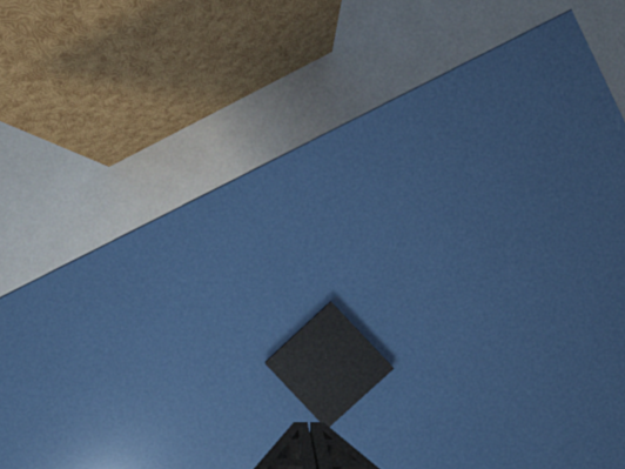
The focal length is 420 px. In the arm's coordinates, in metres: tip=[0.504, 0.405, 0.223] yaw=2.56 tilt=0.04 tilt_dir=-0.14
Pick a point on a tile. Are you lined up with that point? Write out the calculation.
Tile: at (329, 364)
Where the gripper would land: (300, 317)
Gap right in the picture ≈ 0.026 m
Gap up in the picture ≈ -0.039 m
Picture right, in the arm's axes = (cos(yaw), sin(yaw)) = (cos(2.56), sin(2.56)) = (-0.836, 0.549)
Picture up, in the arm's axes = (-sin(yaw), cos(yaw)) = (-0.549, -0.836)
Move = gap right · picture right + gap up · picture up = 0.026 · (-0.836, 0.549) + (-0.039) · (-0.549, -0.836) = (0.000, 0.047) m
Goal = tip + move = (0.504, 0.405) + (0.000, 0.047) = (0.504, 0.452) m
Length of the move = √(0.000² + 0.047²) = 0.047 m
Lined up (within 0.02 m)? 0.047 ≥ 0.02, so no
